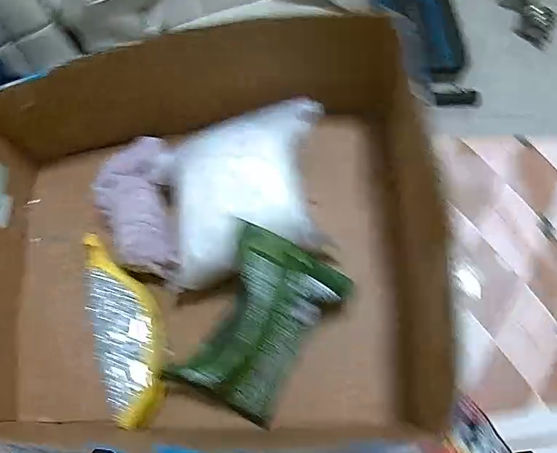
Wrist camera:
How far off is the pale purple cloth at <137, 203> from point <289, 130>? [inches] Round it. 5 in
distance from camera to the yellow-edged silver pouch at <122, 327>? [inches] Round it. 11 in
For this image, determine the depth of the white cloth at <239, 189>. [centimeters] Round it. 28 cm
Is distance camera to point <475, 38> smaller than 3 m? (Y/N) Y
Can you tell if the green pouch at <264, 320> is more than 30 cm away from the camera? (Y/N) N
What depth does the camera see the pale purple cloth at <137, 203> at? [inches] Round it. 12 in
